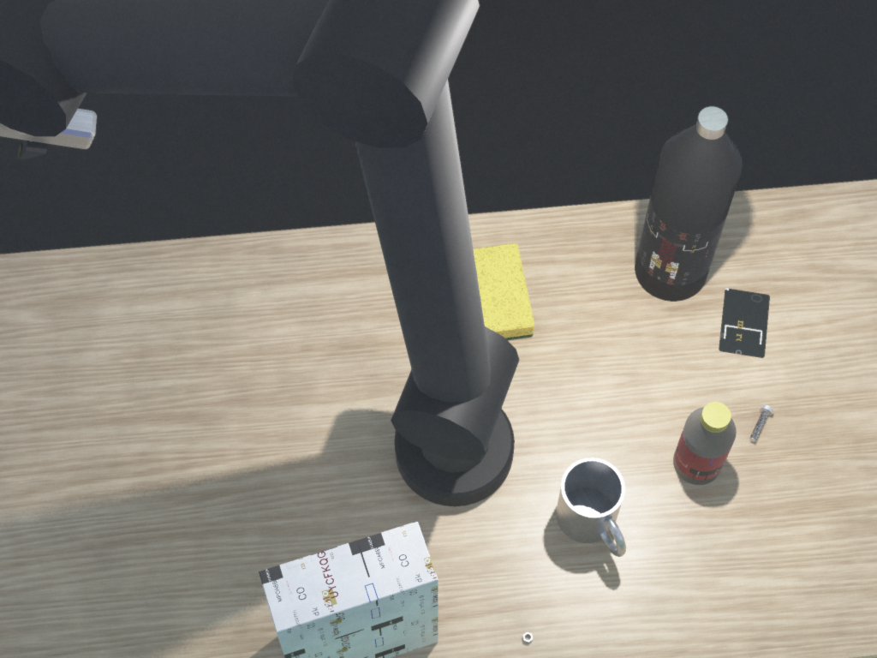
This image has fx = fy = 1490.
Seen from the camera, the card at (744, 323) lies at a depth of 6 ft.
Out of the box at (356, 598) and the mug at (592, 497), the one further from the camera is the mug.
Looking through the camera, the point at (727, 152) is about 5 ft away.
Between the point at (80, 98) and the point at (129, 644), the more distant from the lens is the point at (129, 644).
